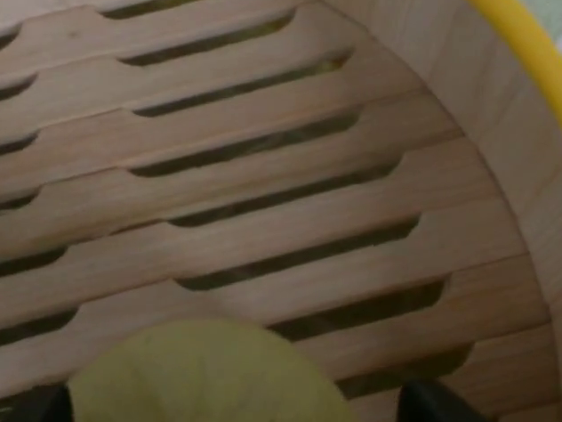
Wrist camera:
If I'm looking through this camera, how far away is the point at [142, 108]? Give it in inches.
About 7.4 in.
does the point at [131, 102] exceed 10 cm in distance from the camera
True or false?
True
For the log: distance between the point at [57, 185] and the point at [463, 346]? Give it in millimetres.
Around 94 mm.
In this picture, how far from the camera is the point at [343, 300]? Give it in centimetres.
I'd say 16.7 cm.
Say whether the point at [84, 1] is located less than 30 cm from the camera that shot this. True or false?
True
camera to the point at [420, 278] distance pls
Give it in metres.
Roughly 0.171 m.
